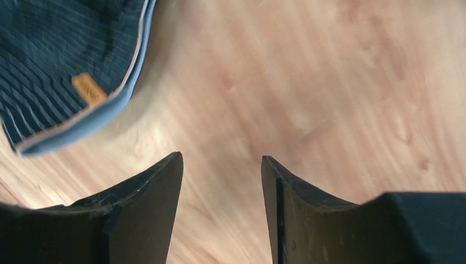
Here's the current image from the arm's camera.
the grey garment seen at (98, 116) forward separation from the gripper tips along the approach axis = 2.1cm
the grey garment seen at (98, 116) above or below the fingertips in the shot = above
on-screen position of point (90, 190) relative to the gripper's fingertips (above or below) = below
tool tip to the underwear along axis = 5.7cm
